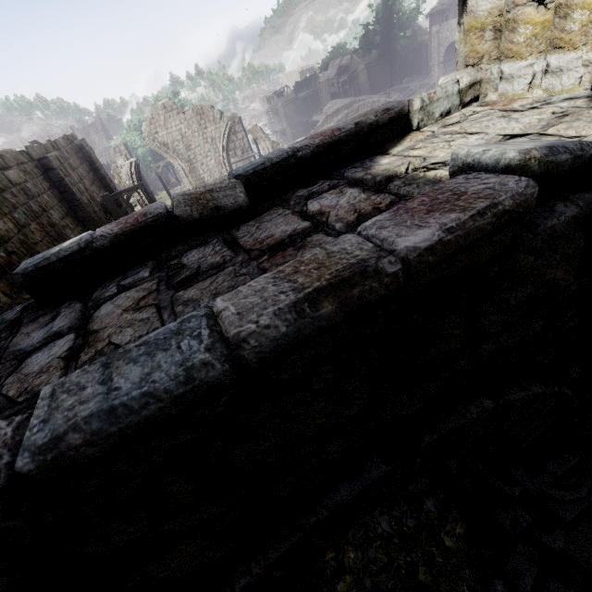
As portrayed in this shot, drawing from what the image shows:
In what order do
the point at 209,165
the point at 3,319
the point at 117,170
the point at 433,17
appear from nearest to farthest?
the point at 3,319
the point at 209,165
the point at 117,170
the point at 433,17

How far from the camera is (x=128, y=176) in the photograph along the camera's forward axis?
18859 millimetres

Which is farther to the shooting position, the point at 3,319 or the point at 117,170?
the point at 117,170

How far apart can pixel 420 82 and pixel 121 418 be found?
57.9m

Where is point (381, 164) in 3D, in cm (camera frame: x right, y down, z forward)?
(67, -102, 230)

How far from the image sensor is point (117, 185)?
4056 cm

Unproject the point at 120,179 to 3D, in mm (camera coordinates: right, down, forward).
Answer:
(-15989, -10589, 27000)

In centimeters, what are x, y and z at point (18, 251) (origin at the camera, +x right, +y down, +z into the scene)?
(-615, -99, 655)

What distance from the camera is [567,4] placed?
207cm

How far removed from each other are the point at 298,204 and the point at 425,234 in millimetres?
1396

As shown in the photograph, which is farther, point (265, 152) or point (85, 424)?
point (265, 152)

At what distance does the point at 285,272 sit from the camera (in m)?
0.97

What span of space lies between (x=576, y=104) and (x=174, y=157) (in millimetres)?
21168

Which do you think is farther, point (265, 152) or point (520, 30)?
point (265, 152)

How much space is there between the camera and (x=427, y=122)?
2.70 m

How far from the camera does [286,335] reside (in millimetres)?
811

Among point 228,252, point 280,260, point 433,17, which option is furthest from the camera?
point 433,17

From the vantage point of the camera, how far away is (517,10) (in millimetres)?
2303

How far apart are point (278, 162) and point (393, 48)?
6725 cm

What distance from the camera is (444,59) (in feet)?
125

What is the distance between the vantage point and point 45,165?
9508 millimetres

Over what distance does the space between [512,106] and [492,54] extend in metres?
0.64

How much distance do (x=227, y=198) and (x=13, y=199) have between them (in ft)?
27.1
